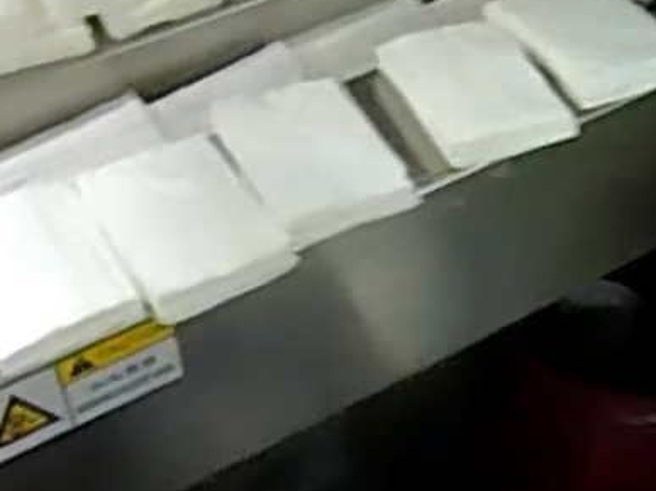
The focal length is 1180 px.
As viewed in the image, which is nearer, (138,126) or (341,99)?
(341,99)

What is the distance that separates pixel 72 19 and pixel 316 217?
23.1 centimetres

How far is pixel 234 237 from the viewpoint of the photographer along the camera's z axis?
565 millimetres

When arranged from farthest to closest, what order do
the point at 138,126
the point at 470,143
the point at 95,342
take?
the point at 138,126, the point at 470,143, the point at 95,342

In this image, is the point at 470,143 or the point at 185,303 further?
the point at 470,143

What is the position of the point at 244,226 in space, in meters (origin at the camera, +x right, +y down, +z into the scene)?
(-0.040, -0.010, 0.567)

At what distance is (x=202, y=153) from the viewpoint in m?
0.61

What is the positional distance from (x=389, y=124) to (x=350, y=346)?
849 millimetres

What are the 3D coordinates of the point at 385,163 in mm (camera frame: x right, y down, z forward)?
(29, -42, 599)

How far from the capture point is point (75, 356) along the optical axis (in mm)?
554

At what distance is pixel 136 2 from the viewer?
712mm

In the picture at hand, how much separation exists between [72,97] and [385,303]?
98.3 cm

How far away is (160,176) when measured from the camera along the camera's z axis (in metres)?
0.59

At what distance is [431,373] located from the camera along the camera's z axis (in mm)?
1395

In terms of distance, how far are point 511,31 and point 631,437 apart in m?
0.76

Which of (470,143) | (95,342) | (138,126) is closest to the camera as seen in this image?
(95,342)

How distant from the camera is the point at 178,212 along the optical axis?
1.877 ft

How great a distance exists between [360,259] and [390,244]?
47 mm

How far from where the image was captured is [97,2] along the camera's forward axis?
2.334 feet

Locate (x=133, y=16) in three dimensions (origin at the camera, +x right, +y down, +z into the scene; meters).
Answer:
(-0.120, -0.141, 0.711)

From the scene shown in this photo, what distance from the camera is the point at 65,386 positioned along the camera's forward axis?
1.840 feet

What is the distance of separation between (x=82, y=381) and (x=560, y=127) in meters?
0.28
